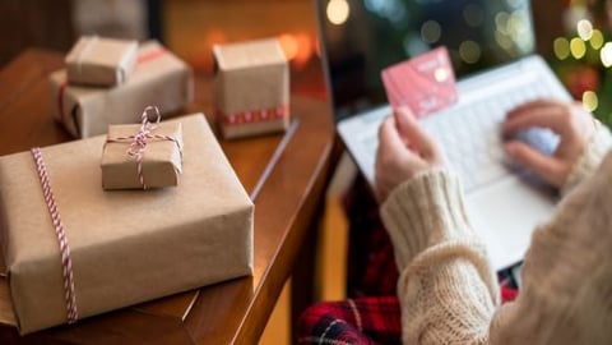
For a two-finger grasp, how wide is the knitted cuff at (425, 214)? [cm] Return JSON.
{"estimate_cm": 10.9}

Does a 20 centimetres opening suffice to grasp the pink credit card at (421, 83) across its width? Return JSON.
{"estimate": true}

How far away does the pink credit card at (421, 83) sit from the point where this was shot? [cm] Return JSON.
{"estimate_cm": 156.7}

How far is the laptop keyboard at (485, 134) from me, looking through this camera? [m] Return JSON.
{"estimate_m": 1.612}

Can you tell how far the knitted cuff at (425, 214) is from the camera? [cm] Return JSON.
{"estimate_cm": 144.6}

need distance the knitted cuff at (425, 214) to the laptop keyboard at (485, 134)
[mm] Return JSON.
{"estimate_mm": 212}

